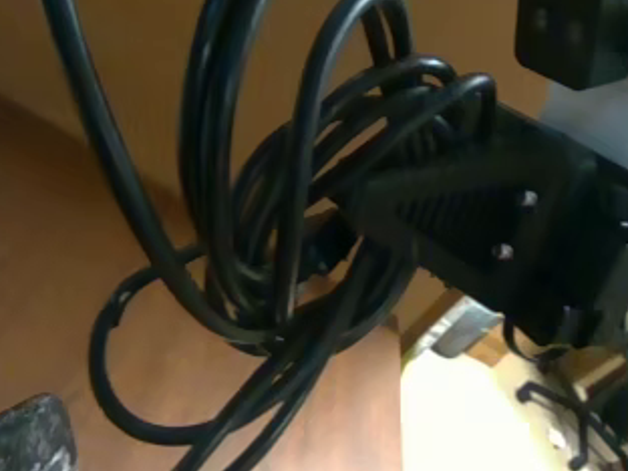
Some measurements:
The spot at (87,210) and the spot at (343,310) differ in depth, and the closer of them is the spot at (343,310).
The segment joining the spot at (254,95) and the spot at (528,443) has a length of 226.3 cm.
The range from the camera to the spot at (528,443) is 263.5 cm.
From the viewpoint of this photo, the spot at (574,83) is 22.7 cm away.
Measured from the camera, the spot at (387,389) is 89.6 cm away.
The real-world distance between the spot at (387,389) and the spot at (343,310) is approximately 70.9 cm.
The distance from the camera to the spot at (254,95) is 87.3 cm.
